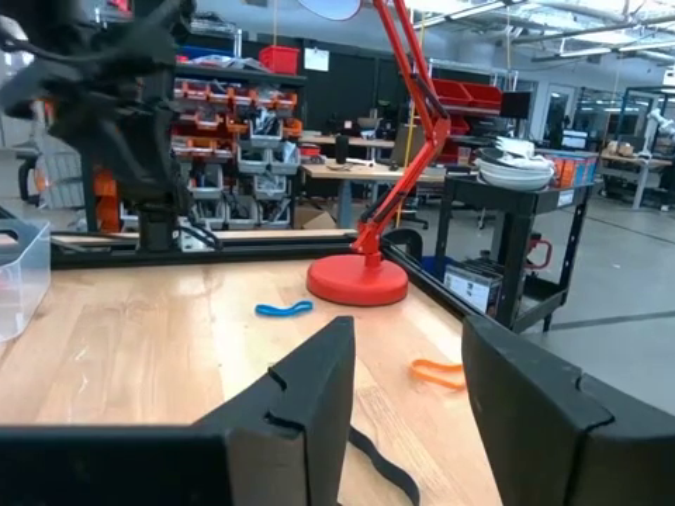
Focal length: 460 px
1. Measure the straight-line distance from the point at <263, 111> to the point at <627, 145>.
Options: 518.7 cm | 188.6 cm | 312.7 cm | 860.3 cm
518.7 cm
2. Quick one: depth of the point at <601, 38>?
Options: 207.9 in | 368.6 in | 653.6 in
207.9 in
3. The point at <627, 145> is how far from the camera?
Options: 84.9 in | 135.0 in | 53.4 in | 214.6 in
214.6 in
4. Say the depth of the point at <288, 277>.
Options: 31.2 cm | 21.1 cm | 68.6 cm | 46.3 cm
68.6 cm
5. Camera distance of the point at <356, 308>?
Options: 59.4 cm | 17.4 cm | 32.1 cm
59.4 cm
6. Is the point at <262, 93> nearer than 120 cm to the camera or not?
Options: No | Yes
No
